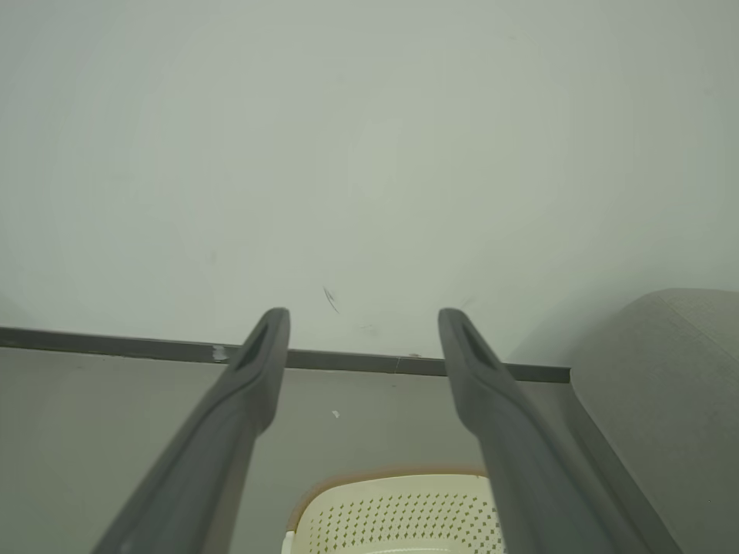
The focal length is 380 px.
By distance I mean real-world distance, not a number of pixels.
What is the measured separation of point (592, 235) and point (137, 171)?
0.705 metres

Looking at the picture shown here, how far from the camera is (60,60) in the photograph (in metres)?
0.441

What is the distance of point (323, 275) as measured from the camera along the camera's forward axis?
638mm

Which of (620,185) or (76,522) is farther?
(620,185)

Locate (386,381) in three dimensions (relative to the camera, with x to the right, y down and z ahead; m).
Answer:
(0.035, 0.198, 0.726)

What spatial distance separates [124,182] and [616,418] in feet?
2.686

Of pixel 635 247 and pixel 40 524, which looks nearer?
pixel 40 524

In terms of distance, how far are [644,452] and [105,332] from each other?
0.906m

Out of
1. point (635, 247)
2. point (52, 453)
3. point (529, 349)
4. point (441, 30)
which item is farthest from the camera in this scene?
point (529, 349)

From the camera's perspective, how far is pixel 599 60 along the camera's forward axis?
458mm

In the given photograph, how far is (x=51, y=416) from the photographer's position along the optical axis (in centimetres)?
55.5

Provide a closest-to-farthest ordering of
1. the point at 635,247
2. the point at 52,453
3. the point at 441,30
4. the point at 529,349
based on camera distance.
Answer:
1. the point at 441,30
2. the point at 52,453
3. the point at 635,247
4. the point at 529,349

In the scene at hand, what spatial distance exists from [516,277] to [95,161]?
0.674 metres

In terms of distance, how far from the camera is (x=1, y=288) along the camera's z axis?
2.088 feet

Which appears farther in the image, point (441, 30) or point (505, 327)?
point (505, 327)

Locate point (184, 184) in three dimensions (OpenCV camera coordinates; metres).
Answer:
(-0.267, -0.135, 0.540)

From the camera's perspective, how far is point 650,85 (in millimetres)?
475

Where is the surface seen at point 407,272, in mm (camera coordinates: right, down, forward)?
(66, -8, 641)

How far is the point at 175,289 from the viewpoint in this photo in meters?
0.648

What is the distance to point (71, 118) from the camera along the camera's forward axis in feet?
1.584

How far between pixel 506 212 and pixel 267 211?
366mm

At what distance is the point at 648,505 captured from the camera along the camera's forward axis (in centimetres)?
51.1

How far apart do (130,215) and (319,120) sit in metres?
0.326
